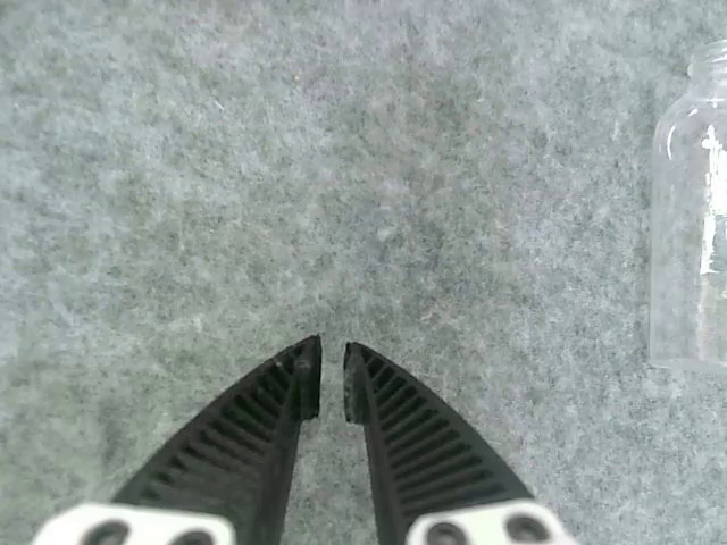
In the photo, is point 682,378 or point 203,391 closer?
point 203,391

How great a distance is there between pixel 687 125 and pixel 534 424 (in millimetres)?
129

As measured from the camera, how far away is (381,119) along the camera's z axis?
6.11 inches

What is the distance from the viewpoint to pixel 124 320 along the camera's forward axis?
128 mm

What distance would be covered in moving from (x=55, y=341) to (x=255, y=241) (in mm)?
53

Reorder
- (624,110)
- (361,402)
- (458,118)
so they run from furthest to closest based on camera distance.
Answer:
(624,110) → (458,118) → (361,402)

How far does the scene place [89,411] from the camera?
123 millimetres

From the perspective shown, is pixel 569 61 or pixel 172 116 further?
pixel 569 61

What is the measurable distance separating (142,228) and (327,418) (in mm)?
70

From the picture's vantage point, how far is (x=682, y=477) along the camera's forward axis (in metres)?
0.18

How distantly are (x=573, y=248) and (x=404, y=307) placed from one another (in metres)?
0.06

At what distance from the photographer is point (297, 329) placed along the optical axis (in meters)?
0.14

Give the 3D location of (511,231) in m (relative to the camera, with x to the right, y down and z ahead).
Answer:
(0.044, -0.014, 0.166)

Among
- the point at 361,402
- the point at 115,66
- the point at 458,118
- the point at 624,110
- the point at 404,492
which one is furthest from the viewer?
the point at 624,110

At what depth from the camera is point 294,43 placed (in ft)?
0.49

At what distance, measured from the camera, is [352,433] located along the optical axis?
14.3cm

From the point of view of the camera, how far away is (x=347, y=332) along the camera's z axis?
0.14 metres

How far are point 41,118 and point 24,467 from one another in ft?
0.27

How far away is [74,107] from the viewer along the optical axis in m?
0.13

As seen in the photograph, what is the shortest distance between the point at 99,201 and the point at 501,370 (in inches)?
4.84

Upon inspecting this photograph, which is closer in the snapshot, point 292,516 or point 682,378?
point 292,516

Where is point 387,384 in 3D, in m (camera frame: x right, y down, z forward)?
(0.003, 0.025, 0.114)

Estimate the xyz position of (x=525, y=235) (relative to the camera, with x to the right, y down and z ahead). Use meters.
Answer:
(0.049, -0.012, 0.167)
